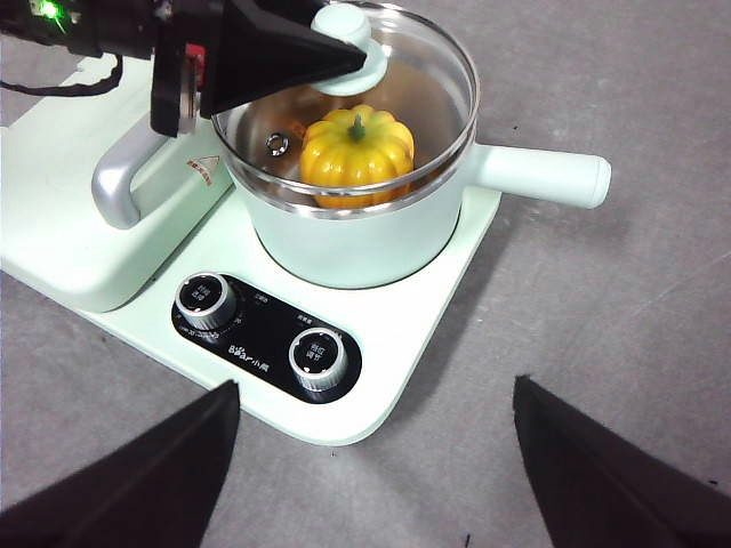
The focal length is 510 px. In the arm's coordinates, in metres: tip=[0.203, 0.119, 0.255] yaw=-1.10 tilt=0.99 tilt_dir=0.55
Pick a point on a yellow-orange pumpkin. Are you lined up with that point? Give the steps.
Yellow-orange pumpkin: at (355, 154)
Going straight down, the gripper lands at: (412, 542)
Error right in the image ≈ -0.027 m
Error up in the image ≈ 0.210 m
Image right, in the arm's axes = (cos(yaw), sin(yaw)) = (cos(-1.10), sin(-1.10)) = (0.454, -0.891)
Image up, in the arm's axes = (-sin(yaw), cos(yaw)) = (0.891, 0.454)
Move = error right × image right + error up × image up = -0.027 × (0.454, -0.891) + 0.210 × (0.891, 0.454) = (0.175, 0.119) m
Target = tip + move = (0.203, 0.119) + (0.175, 0.119) = (0.378, 0.238) m
Distance to move = √(0.175² + 0.119²) = 0.212 m
Lined up (within 0.02 m)? 0.212 ≥ 0.02, so no
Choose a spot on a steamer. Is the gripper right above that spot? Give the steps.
Steamer: at (353, 246)
Going straight down, the gripper lands at: (412, 542)
Error right in the image ≈ -0.027 m
Error up in the image ≈ 0.139 m
Image right, in the arm's axes = (cos(yaw), sin(yaw)) = (cos(-1.10), sin(-1.10)) = (0.454, -0.891)
Image up, in the arm's axes = (-sin(yaw), cos(yaw)) = (0.891, 0.454)
Move = error right × image right + error up × image up = -0.027 × (0.454, -0.891) + 0.139 × (0.891, 0.454) = (0.112, 0.087) m
Target = tip + move = (0.203, 0.119) + (0.112, 0.087) = (0.315, 0.206) m
Distance to move = √(0.112² + 0.087²) = 0.142 m
Lined up (within 0.02 m)? 0.142 ≥ 0.02, so no
